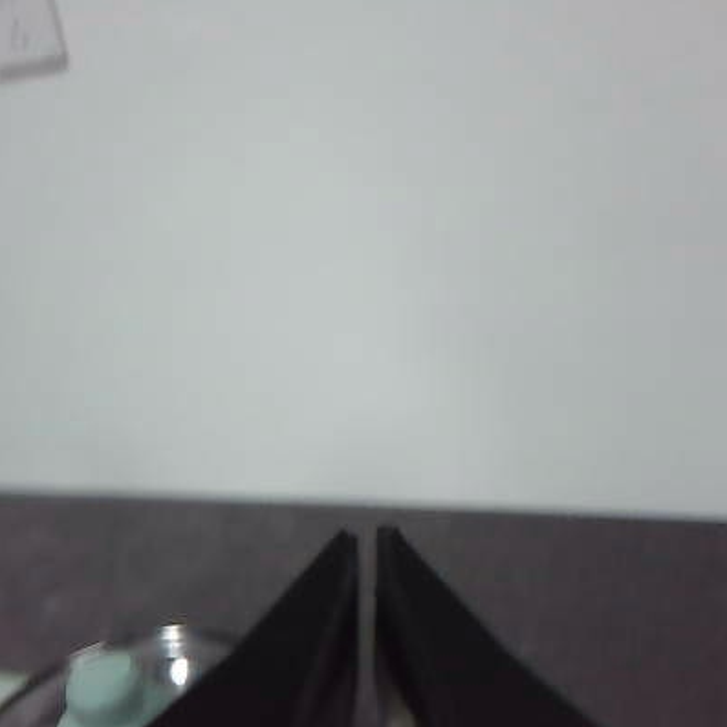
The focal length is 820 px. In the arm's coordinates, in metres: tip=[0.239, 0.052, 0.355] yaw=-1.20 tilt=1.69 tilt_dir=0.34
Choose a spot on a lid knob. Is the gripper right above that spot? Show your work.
Lid knob: at (101, 702)
Where the gripper would land: below the picture
Error right in the picture ≈ -0.128 m
Error up in the picture ≈ 0.181 m
Picture right, in the arm's axes = (cos(yaw), sin(yaw)) = (cos(-1.20), sin(-1.20)) = (0.362, -0.932)
Picture up, in the arm's axes = (-sin(yaw), cos(yaw)) = (0.932, 0.362)
Move = error right × picture right + error up × picture up = -0.128 × (0.362, -0.932) + 0.181 × (0.932, 0.362) = (0.122, 0.185) m
Target = tip + move = (0.239, 0.052) + (0.122, 0.185) = (0.361, 0.237) m
Length of the move = √(0.122² + 0.185²) = 0.222 m
Lined up (within 0.02 m)? 0.222 ≥ 0.02, so no
